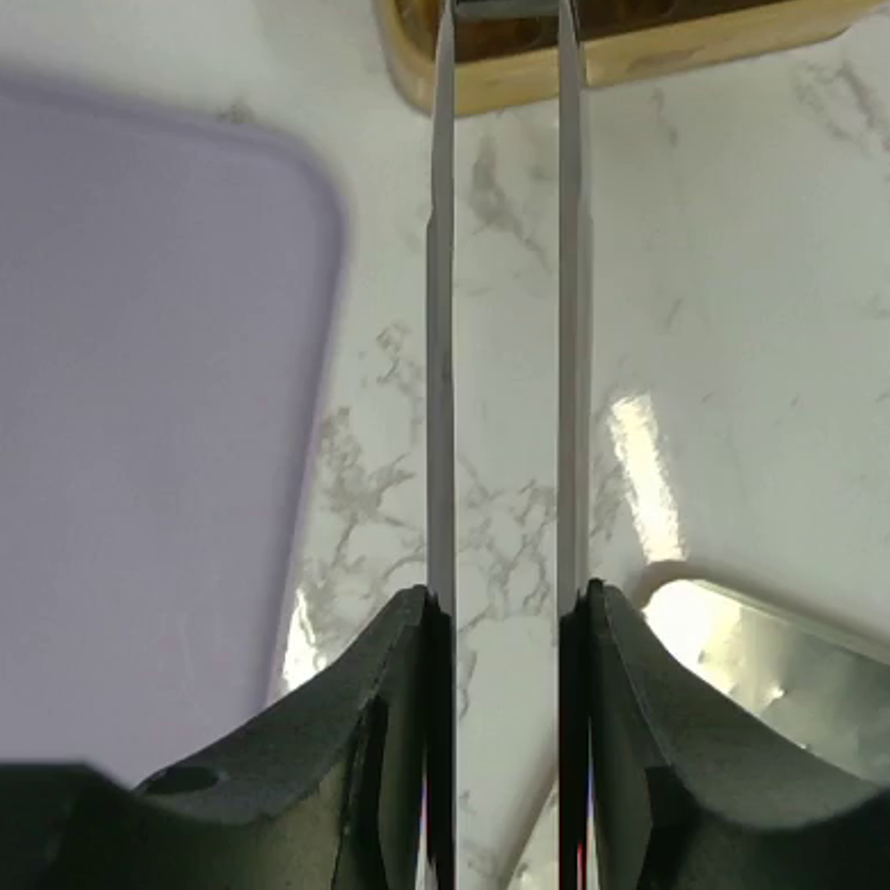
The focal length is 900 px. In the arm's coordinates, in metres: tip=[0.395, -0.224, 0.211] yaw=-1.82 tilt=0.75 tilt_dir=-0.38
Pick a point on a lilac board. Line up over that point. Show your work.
Lilac board: at (55, 300)
Spot straight below the gripper: (451, 469)
Gap right in the image ~ -0.140 m
Gap up in the image ~ 0.064 m
Image right, in the arm's axes = (cos(yaw), sin(yaw)) = (cos(-1.82), sin(-1.82)) = (-0.247, -0.969)
Image up, in the arm's axes = (-sin(yaw), cos(yaw)) = (0.969, -0.247)
Move = gap right * image right + gap up * image up = -0.140 * (-0.247, -0.969) + 0.064 * (0.969, -0.247) = (0.097, 0.120) m
Goal = tip + move = (0.395, -0.224) + (0.097, 0.120) = (0.492, -0.104) m
Distance to move = sqrt(0.097**2 + 0.120**2) = 0.154 m
Lined up to begin with (within 0.02 m)? 0.154 >= 0.02, so no
